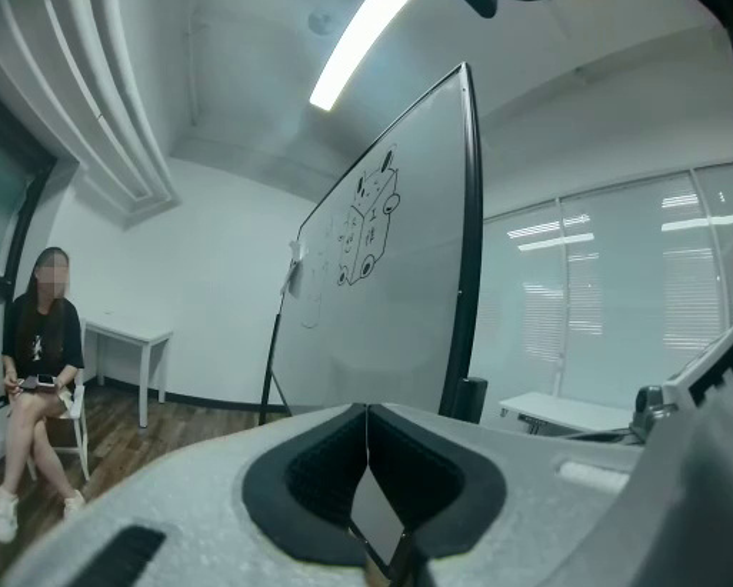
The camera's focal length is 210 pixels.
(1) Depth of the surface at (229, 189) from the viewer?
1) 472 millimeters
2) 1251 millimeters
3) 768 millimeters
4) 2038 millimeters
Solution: 4
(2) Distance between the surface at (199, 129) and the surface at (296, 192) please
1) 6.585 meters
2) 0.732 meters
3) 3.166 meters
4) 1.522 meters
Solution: 4
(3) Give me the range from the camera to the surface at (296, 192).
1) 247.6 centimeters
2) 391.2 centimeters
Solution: 1
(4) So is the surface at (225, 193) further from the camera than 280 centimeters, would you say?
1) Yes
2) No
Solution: 2
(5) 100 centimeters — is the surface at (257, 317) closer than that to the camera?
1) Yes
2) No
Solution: 2
